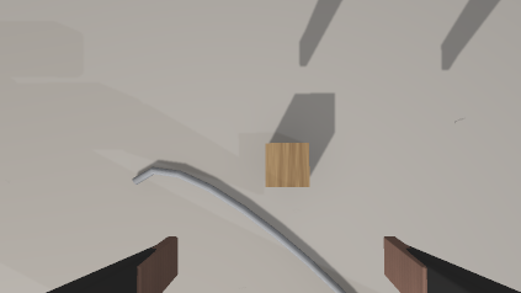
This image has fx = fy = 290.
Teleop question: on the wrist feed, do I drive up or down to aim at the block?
Looks like up.
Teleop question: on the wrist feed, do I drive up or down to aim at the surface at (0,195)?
Looks like up.
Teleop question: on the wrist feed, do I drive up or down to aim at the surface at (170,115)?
Looks like up.
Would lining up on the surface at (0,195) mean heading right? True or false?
False.
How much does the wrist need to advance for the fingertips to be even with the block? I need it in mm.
Approx. 58 millimeters.
